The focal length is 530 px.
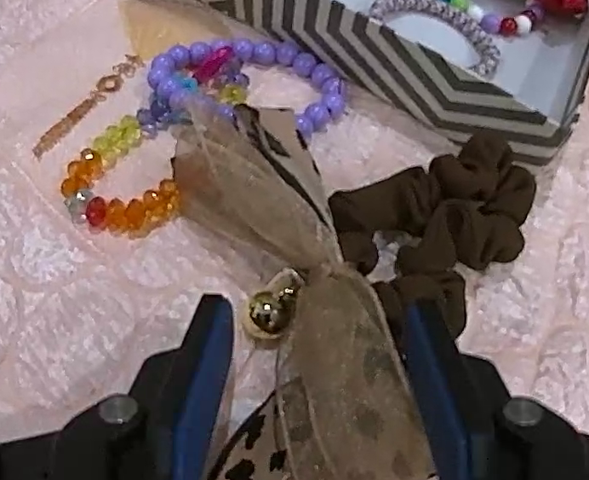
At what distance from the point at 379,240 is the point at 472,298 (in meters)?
0.036

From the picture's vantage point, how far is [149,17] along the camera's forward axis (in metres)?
0.213

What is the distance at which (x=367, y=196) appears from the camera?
0.522 feet

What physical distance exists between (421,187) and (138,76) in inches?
4.64

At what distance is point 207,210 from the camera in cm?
15.3

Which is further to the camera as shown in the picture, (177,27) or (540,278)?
(177,27)

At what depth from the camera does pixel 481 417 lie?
0.263 feet

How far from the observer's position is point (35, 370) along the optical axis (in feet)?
0.426

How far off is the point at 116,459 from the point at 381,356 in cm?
6.8

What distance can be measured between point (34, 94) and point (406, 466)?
0.183 m

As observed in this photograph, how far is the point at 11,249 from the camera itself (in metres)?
0.148

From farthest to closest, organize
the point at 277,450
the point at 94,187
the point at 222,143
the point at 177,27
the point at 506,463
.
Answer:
the point at 177,27, the point at 94,187, the point at 222,143, the point at 277,450, the point at 506,463

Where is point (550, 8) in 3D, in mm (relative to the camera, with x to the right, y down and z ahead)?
(133, -116, 227)

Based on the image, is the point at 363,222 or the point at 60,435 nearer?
the point at 60,435

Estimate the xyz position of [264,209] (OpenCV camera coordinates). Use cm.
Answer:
(-0.8, -0.8, 14.1)

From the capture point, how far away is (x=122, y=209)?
0.513 ft

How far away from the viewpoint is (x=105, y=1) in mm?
217

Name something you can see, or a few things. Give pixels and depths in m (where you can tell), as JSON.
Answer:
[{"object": "brown ribbon bow", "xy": [328, 320], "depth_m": 0.130}, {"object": "dark brown scrunchie", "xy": [448, 217], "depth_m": 0.154}, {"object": "striped box", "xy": [337, 13], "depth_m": 0.174}, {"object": "purple bead bracelet", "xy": [252, 81]}]
